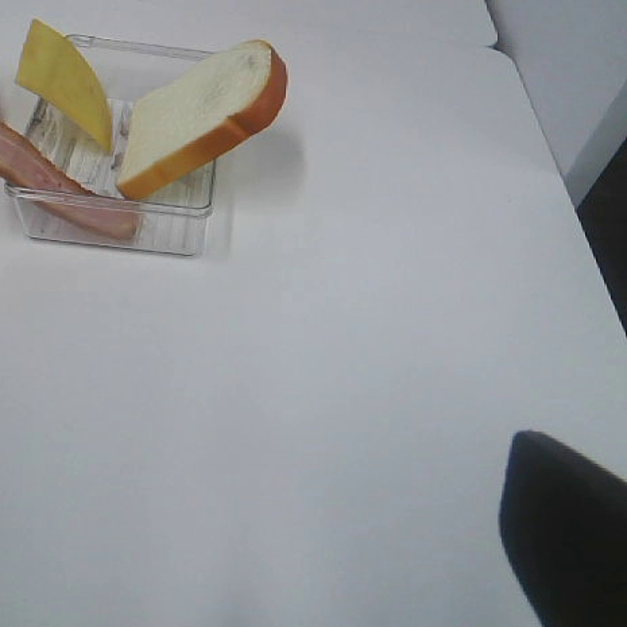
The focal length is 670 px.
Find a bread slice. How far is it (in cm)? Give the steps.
Position in the image: (231, 95)
Edges: (122, 162), (283, 64)
Apparent size = sqrt((283 - 122)^2 + (162 - 64)^2) = 188 px
Physical size: about 13.0 cm
Depth = focal length * physical size / apparent size = 670 * 13.0 / 188 = 46.3 cm
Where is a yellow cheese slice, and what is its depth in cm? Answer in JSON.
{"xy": [54, 70], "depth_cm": 49.1}
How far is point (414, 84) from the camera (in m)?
0.611
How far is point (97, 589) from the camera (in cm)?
32.1
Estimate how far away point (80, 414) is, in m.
0.378
